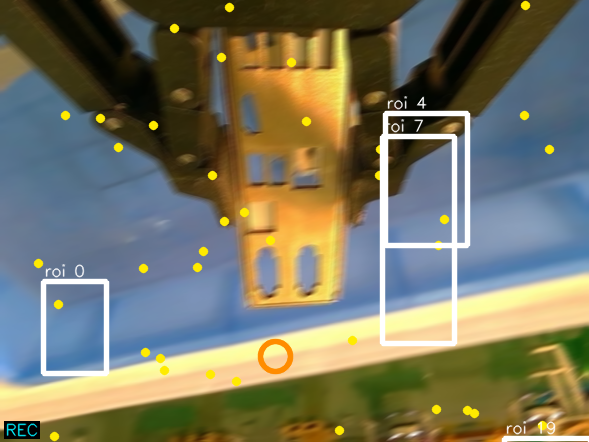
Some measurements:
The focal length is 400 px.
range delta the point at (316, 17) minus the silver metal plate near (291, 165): -3.2 inches.
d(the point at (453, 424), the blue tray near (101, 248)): 154.3 inches.
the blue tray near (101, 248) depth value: 13.2 inches.
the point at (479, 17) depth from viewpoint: 3.3 inches.
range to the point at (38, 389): 20.6 inches.
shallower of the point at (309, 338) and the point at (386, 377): The point at (309, 338).
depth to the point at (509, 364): 104.8 inches.
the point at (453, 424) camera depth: 136.6 inches.
